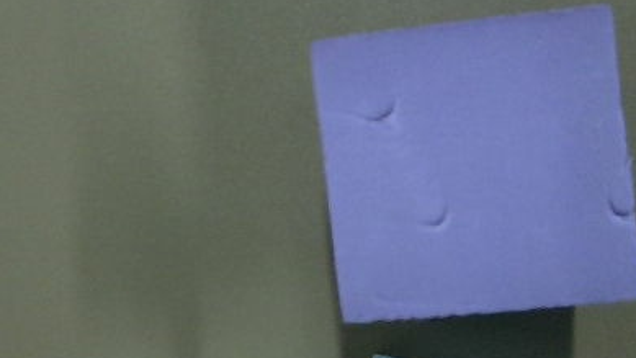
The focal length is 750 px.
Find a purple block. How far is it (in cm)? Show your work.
Pixel: (478, 159)
Opposite edges: (328, 185), (626, 151)
Size in pixels = sqrt((626 - 328)^2 + (185 - 151)^2) = 300 px
Physical size: about 6.9 cm
Depth = focal length * physical size / size in pixels = 750 * 6.9 / 300 = 17.2 cm
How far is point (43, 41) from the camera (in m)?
0.25
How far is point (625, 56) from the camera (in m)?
0.23
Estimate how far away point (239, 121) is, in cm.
24.6
